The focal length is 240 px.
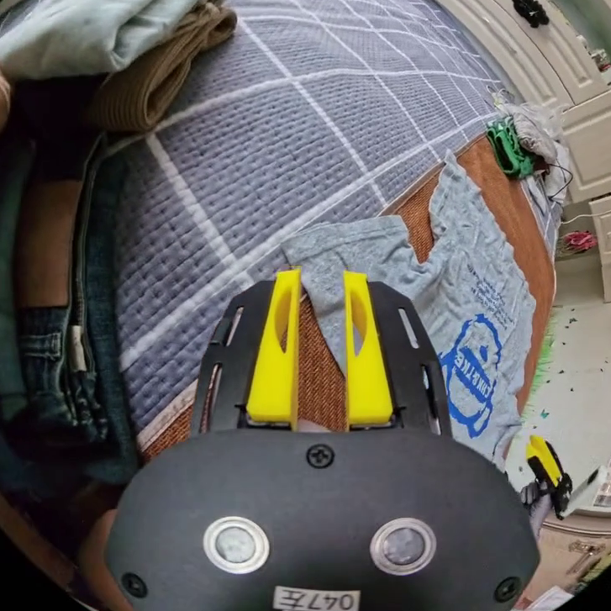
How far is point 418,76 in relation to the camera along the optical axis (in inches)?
23.50

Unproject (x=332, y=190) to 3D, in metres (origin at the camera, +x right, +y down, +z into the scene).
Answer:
(0.051, -0.223, 0.421)

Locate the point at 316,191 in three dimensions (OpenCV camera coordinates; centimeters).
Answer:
(1.9, -21.3, 40.8)

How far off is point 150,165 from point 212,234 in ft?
0.549

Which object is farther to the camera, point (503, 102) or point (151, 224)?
point (503, 102)

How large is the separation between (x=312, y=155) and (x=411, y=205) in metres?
0.279

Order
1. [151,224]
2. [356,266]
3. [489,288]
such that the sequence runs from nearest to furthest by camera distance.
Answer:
[151,224], [356,266], [489,288]

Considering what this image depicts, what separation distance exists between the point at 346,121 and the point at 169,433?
715 mm

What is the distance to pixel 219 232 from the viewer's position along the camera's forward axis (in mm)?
340

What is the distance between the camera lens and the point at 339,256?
0.419 meters

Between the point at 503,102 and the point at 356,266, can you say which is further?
the point at 503,102

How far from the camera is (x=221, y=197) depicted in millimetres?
341

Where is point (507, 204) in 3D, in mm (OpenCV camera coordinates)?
(926, -438, 765)

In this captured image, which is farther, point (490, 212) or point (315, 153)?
point (490, 212)

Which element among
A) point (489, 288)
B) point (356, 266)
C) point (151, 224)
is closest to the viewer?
point (151, 224)

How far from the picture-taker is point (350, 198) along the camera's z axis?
1.435 feet

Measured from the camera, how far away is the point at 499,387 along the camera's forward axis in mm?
663

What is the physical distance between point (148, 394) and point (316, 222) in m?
0.396

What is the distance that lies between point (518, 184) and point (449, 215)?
0.932m

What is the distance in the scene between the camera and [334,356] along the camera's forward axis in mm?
416

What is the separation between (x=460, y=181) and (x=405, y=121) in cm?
26.9

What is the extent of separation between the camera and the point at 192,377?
1.066 feet

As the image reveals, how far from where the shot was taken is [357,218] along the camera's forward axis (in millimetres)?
441
